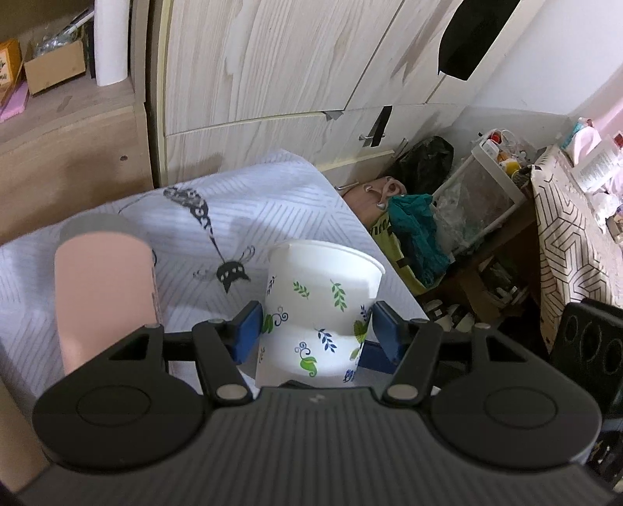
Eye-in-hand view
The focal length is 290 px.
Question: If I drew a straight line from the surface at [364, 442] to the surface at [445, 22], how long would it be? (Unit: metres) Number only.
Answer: 0.727

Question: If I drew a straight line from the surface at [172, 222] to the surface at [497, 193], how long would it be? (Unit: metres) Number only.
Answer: 0.885

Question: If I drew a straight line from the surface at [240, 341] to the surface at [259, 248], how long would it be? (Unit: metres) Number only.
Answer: 0.111

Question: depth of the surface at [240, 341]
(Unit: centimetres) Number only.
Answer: 10.5

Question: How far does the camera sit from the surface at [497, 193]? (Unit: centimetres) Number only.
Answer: 76.0

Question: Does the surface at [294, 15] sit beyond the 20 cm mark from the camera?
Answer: Yep

